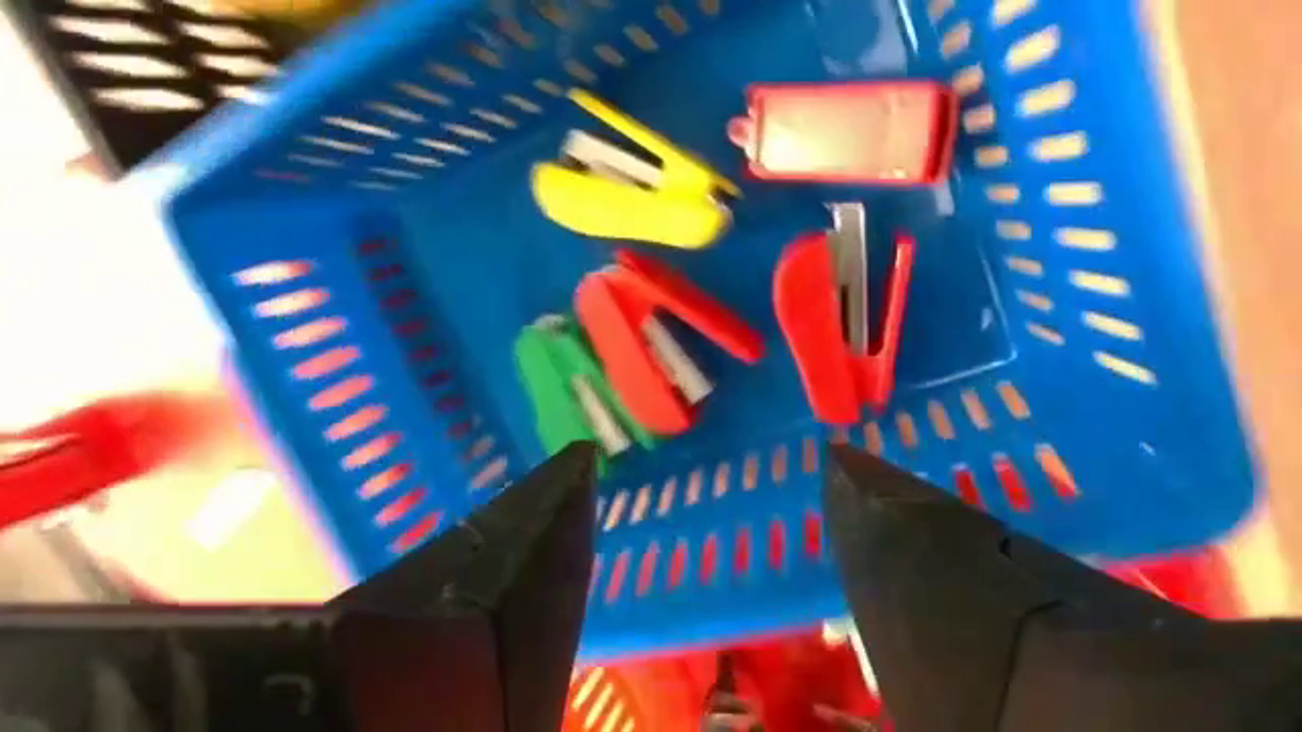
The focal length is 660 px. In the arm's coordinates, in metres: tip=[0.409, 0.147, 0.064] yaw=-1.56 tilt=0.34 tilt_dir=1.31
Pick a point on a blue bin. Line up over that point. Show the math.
Blue bin: pixel (1111, 306)
Spot straight below the gripper: (766, 402)
Error right in the picture ~ 0.056 m
Error up in the picture ~ 0.031 m
Picture right, in the arm's axes = (cos(yaw), sin(yaw)) = (cos(-1.56), sin(-1.56)) = (0.011, -1.000)
Picture up, in the arm's axes = (-sin(yaw), cos(yaw)) = (1.000, 0.011)
Move = error right * picture right + error up * picture up = 0.056 * (0.011, -1.000) + 0.031 * (1.000, 0.011) = (0.032, -0.056) m
New position = tip + move = (0.409, 0.147) + (0.032, -0.056) = (0.441, 0.091) m
Distance to move = sqrt(0.032**2 + (-0.056)**2) = 0.064 m
Lined up already (within 0.02 m)? 0.064 >= 0.02, so no
